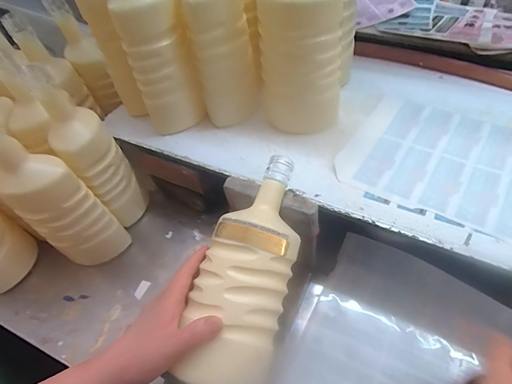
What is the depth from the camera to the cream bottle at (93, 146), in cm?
46.7
